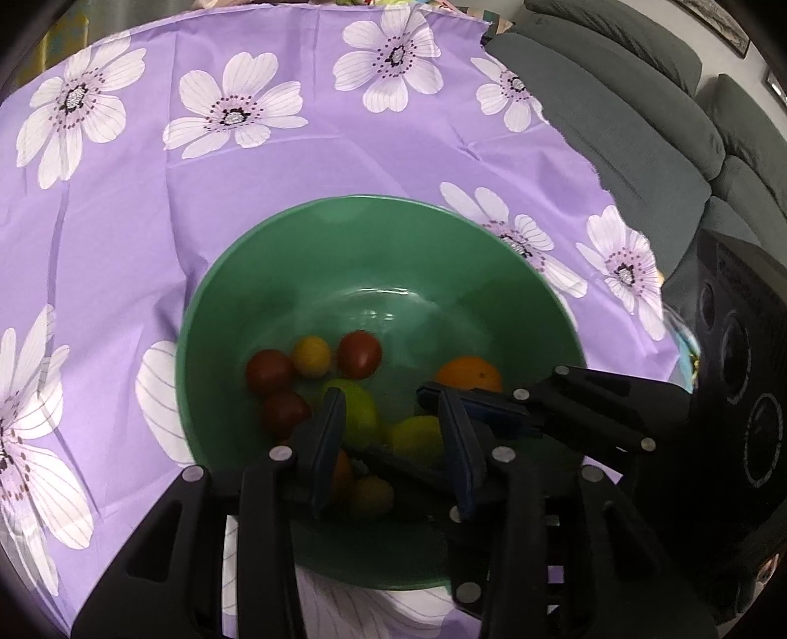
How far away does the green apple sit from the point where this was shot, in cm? 15.0 cm from the camera.
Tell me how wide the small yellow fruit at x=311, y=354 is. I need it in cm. Just about 2.5 cm.
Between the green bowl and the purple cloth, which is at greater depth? I think the purple cloth.
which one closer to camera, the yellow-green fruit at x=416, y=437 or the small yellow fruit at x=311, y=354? The yellow-green fruit, by the look of it.
